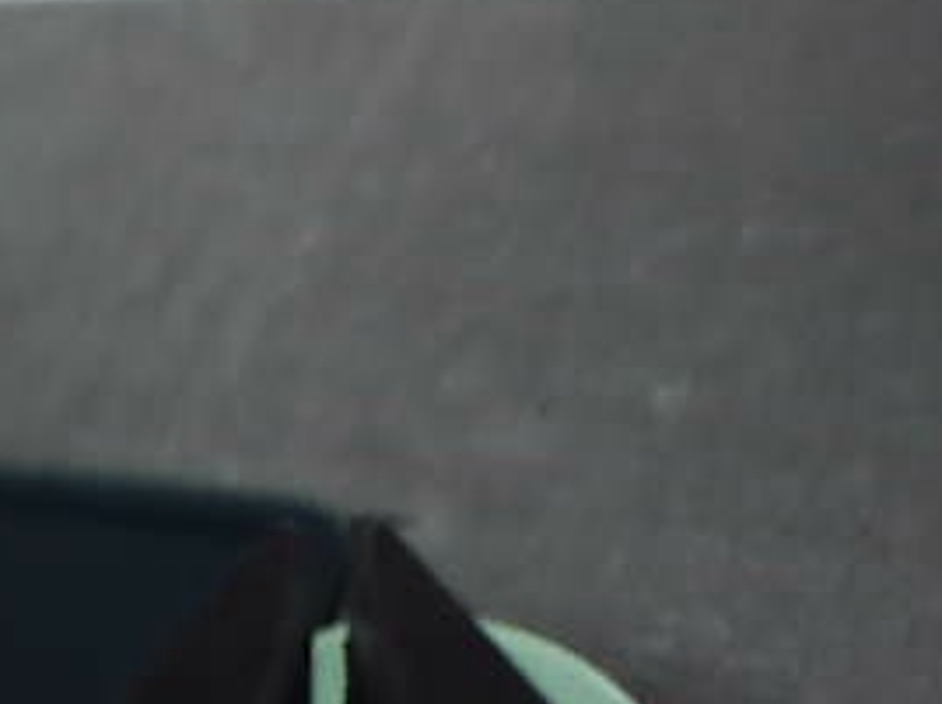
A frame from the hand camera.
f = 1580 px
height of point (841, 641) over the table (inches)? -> 0.0
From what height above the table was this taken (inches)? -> 14.3
